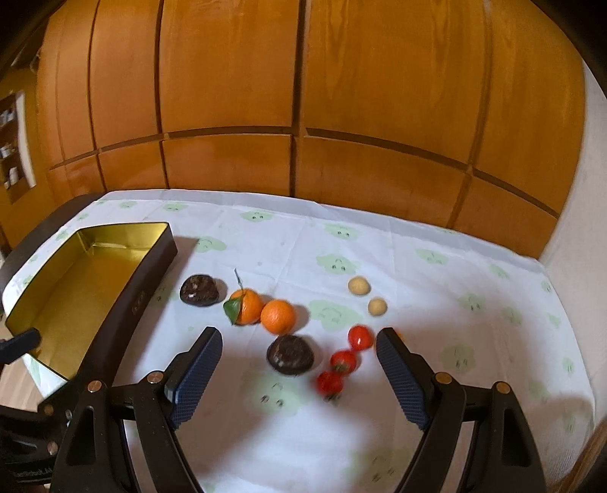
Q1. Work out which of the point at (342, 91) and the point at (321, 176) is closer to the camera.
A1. the point at (342, 91)

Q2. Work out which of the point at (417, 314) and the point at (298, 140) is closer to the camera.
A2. the point at (417, 314)

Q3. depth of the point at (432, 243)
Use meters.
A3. 0.440 m

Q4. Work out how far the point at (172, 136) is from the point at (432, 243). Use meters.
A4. 0.677 m

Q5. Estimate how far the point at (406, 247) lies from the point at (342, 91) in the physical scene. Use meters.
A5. 0.328 m

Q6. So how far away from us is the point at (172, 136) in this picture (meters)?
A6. 0.473 m

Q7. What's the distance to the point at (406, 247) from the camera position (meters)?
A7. 0.414 m

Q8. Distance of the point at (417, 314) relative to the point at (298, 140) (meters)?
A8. 0.396 m

